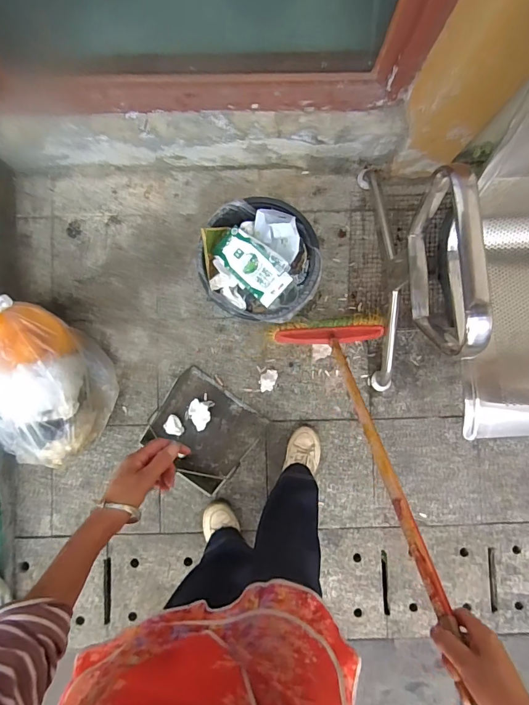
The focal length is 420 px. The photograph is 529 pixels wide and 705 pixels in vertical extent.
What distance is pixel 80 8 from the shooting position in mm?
1048

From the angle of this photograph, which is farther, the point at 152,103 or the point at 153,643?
the point at 152,103

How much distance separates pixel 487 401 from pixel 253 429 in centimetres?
58.3

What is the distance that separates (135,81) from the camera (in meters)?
0.940

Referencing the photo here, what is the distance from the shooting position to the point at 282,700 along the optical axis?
1.622ft

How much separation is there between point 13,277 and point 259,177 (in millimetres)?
703

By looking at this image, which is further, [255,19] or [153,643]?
[255,19]

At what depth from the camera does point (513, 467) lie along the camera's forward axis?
1.139 metres

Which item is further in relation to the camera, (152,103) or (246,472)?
(246,472)

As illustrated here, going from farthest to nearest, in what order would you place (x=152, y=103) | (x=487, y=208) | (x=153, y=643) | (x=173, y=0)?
1. (x=173, y=0)
2. (x=152, y=103)
3. (x=487, y=208)
4. (x=153, y=643)

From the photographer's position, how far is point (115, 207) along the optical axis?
1.143 meters

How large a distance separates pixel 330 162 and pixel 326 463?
2.674 feet

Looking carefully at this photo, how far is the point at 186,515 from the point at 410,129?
3.633 ft

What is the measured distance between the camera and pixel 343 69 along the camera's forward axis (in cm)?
91.0

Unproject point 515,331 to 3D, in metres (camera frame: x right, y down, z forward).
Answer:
(0.502, -0.043, 0.834)

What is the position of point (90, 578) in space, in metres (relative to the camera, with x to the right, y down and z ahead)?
(-0.452, 0.590, 1.087)

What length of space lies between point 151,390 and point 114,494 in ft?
2.211

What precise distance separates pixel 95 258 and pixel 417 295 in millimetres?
833

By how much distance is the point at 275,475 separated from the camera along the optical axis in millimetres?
1132

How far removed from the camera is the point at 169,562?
1.118 meters

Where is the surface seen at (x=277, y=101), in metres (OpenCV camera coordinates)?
(0.031, -0.577, 0.961)

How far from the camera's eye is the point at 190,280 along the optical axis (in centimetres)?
114.0

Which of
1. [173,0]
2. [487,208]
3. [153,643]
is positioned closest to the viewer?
[153,643]
